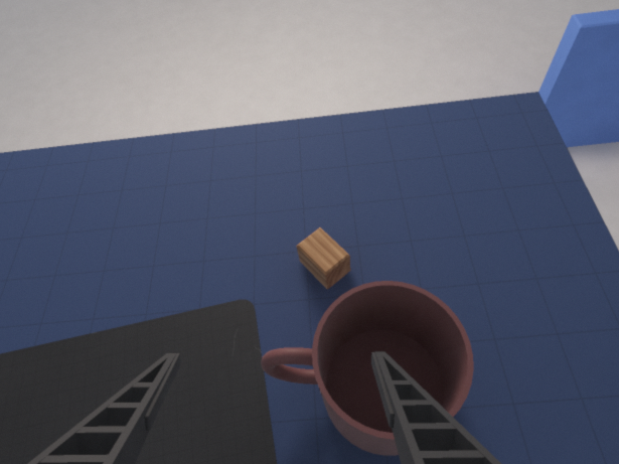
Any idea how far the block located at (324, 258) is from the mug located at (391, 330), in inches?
3.0 in
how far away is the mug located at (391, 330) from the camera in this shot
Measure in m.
0.331 m
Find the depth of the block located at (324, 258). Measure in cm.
34.2 cm
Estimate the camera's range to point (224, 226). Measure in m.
0.403 m
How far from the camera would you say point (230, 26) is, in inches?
79.7 in
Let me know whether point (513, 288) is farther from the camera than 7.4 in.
yes
